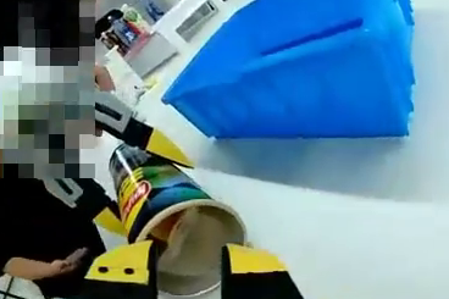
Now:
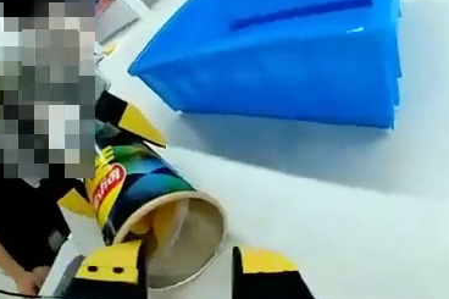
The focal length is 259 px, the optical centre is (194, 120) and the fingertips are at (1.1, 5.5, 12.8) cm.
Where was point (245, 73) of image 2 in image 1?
[267, 96]
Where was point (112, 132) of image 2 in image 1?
[144, 157]
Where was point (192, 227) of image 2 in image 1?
[214, 239]
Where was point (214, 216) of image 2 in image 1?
[231, 226]
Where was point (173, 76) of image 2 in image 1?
[204, 103]
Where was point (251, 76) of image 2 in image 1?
[272, 98]
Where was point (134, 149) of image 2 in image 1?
[162, 169]
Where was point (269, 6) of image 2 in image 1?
[293, 31]
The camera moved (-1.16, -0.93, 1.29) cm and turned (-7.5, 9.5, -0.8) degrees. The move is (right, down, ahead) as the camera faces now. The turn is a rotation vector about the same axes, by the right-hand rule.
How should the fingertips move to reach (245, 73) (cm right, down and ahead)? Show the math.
In image 1: (267, 96)
Lens distortion: small
With the camera's turn undone = (267, 96) rotated by (7.5, -9.5, 0.8) degrees = (224, 63)
Shift in x = 224 - 245 = -21 px
Pixels from centre = 224 - 194 = 30 px
Depth = (focal length · move right - pixels from centre · move ahead) / shift = (259 · (-1.16) - 30 · 1.29) / (-21) = (-300.44 - 38.7) / (-21) = -339.14 / (-21) = 16.1 cm
Right of the camera ≈ 3.3 cm
Down from the camera ≈ -3.0 cm
Offset = (right, down, depth) - fingertips = (3.3, -3.0, 16.1) - (1.1, 5.5, 12.8) = (2.2, -8.5, 3.3) cm
Between the fingers? no
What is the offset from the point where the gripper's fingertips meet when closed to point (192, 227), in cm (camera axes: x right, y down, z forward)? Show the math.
In image 1: (214, 239)
Lens distortion: too large to triangulate
Depth by eye ≈ 15.6 cm
Right of the camera ≈ -0.1 cm
Down from the camera ≈ 6.9 cm
Offset = (right, down, depth) - fingertips = (-0.1, 6.9, 15.6) - (1.1, 5.5, 12.8) = (-1.2, 1.4, 2.8) cm
Between the fingers? no
